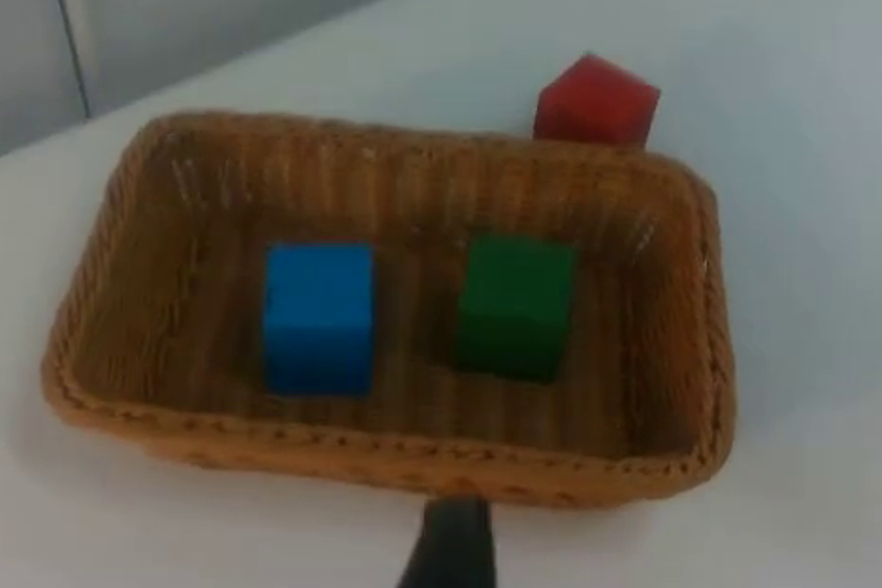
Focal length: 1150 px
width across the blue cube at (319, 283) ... 5 cm.
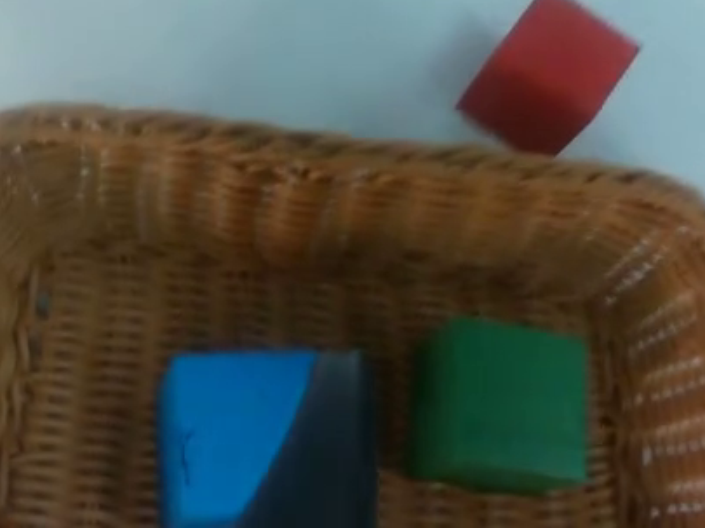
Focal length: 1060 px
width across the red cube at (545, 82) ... 5 cm.
